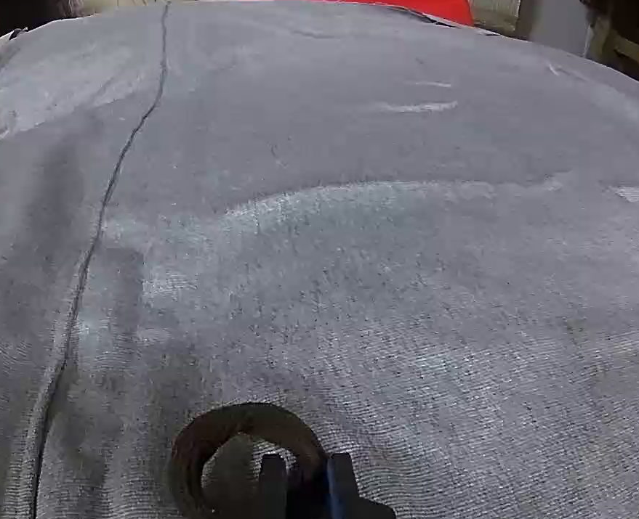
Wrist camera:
how far away is pixel (45, 349) from the camera in this shot
Answer in a sentence.
The distance from the camera to pixel (45, 349) is 15.9 cm.

Is the distance from the camera to pixel (320, 440) smaller than the distance from the camera to pixel (624, 319)? True or false?
True

What's the camera's distance to pixel (335, 421)? Answer in a sentence.
The camera is separated from pixel (335, 421) by 13.7 cm.

Which sits closer to the camera, pixel (441, 133) or pixel (507, 399), in this frame? Answer in a sentence.
Looking at pixel (441, 133) and pixel (507, 399), what sits nearer the lens is pixel (507, 399).

Let me know the depth of pixel (387, 104). Answer in a sentence.
The estimated depth of pixel (387, 104) from the camera is 32.7 cm.

What is the Euclidean distance between pixel (624, 319) and pixel (45, 349)? Answer in a sentence.
Taking depth into account, pixel (624, 319) and pixel (45, 349) are 25.1 cm apart.

